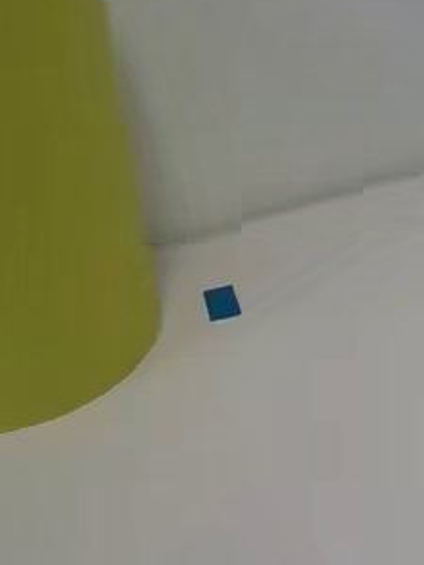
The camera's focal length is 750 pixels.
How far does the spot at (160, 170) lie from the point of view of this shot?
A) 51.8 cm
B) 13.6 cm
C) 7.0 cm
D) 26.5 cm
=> A)
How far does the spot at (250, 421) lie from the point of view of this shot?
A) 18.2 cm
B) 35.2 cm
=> B)
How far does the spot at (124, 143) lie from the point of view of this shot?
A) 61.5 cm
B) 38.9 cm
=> B)
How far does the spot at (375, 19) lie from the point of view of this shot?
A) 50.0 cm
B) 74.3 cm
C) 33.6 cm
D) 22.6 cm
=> A)
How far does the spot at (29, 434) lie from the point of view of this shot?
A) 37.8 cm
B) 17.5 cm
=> A)
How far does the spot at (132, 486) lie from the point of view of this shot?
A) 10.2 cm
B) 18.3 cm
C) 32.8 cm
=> C)
